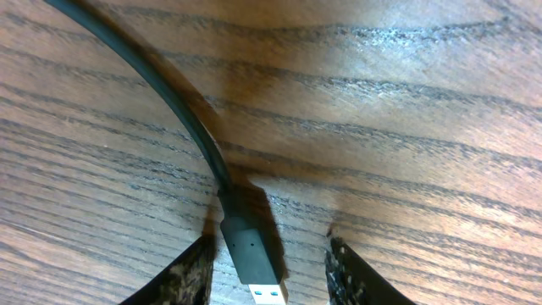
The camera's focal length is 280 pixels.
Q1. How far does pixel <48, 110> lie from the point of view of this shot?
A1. About 3 inches from the camera.

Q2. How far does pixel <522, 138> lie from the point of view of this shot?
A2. About 3 inches from the camera.

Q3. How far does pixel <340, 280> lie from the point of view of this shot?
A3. About 3 inches from the camera.

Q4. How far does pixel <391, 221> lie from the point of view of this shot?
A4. About 4 inches from the camera.

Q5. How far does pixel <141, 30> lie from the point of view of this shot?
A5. About 3 inches from the camera.

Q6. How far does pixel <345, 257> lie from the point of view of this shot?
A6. About 3 inches from the camera.

